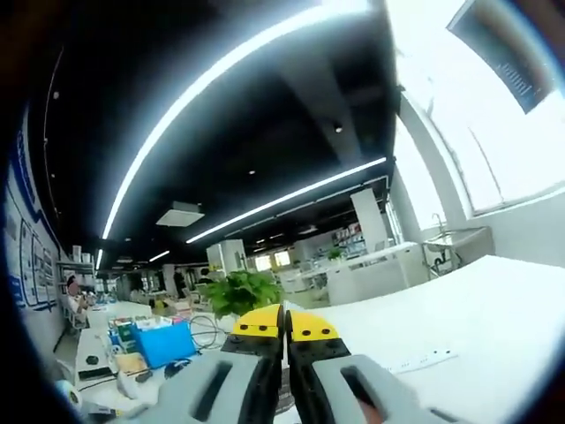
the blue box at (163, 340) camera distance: 0.43 m.
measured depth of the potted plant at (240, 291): 0.71 m.
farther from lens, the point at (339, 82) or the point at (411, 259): The point at (411, 259).
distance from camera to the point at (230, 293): 0.70 m.
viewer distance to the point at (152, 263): 4.66 m.
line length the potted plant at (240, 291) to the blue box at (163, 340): 0.39 m.
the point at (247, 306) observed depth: 0.70 m.
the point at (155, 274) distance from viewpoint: 4.57 m.
